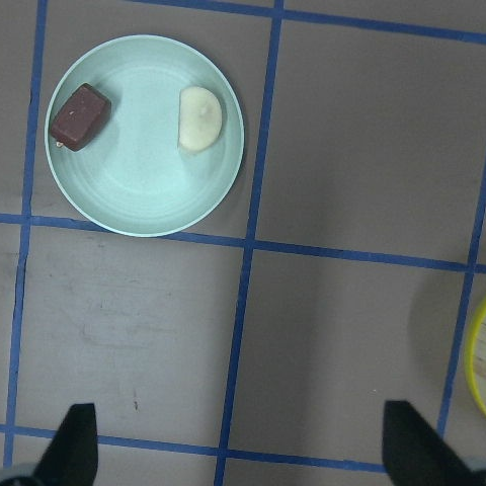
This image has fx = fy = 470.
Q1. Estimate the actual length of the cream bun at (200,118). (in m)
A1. 0.062

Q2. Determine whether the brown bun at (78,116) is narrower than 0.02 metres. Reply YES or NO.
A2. NO

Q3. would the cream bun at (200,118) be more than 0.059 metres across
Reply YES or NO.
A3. NO

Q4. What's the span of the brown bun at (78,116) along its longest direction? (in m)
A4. 0.063

